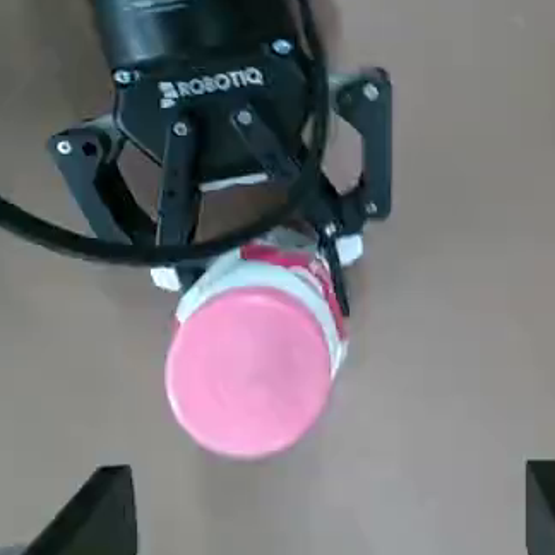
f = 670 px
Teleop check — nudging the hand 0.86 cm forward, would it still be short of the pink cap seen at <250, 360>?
Yes.
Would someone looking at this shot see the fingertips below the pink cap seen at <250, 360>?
Yes.
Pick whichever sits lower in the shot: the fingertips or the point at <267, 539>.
The point at <267, 539>.
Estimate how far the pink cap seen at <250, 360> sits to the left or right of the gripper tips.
Left: 2.3 cm.
